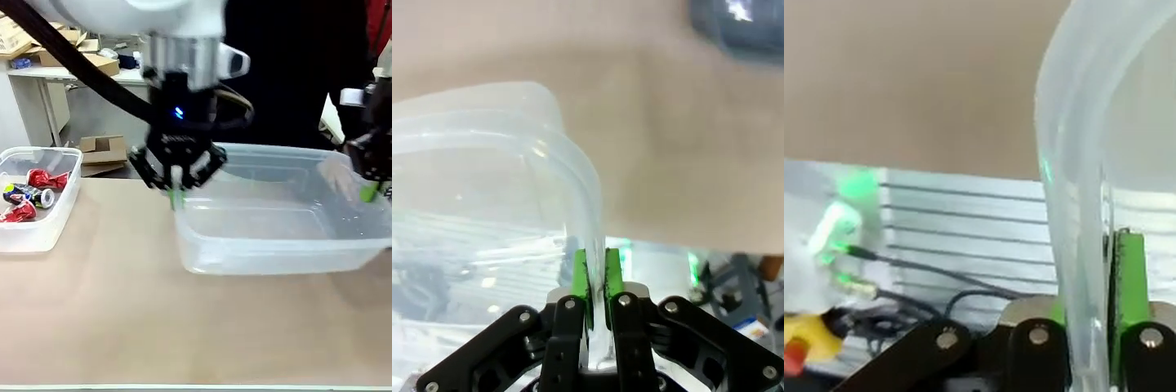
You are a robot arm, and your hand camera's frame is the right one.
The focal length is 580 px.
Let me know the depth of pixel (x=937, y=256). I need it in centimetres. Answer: Its depth is about 70.7 cm.
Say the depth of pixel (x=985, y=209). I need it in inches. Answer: 25.9 in or so.
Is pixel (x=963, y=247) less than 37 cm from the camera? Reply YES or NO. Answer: NO
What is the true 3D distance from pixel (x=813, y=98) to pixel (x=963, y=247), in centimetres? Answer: I'd say 29.7 cm.
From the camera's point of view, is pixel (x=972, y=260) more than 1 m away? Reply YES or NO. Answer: NO
